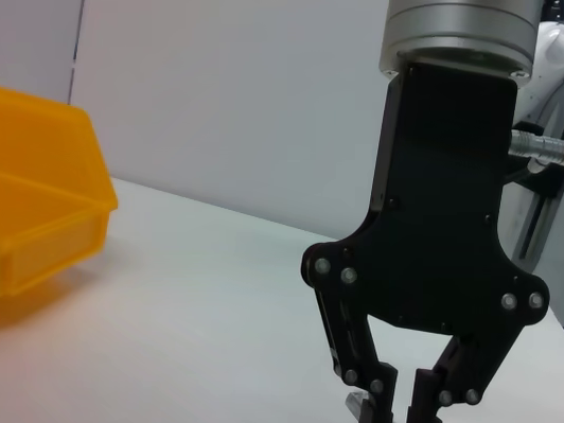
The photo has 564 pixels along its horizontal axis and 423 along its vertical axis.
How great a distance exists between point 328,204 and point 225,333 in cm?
35.3

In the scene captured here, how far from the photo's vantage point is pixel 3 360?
13.85 inches

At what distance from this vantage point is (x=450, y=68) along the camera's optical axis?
0.690ft

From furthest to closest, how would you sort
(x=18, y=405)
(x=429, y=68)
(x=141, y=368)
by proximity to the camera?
(x=141, y=368), (x=18, y=405), (x=429, y=68)

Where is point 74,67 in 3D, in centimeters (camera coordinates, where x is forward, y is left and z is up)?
(77.8, 24.6, 17.1)

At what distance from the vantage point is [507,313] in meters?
0.22

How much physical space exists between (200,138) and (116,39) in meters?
0.15

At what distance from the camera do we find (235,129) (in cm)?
76.8

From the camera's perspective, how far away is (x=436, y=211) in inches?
8.53

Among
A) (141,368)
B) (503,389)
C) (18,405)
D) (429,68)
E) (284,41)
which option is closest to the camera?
(429,68)

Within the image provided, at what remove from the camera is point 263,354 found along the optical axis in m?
0.43

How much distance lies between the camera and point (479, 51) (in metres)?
0.20

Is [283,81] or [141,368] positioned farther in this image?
[283,81]

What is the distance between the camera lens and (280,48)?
2.435 feet

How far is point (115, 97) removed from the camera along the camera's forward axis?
779mm

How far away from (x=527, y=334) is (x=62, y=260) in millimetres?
413

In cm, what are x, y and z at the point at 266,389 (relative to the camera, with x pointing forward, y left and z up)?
(38.6, 0.9, -10.7)

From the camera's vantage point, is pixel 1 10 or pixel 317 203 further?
pixel 317 203

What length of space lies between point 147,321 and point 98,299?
0.04 meters

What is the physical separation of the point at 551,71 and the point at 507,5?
1.68 metres

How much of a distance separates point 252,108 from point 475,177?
1.848ft

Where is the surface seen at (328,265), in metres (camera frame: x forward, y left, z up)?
(0.216, -0.016, -0.018)

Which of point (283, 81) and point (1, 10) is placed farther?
point (283, 81)
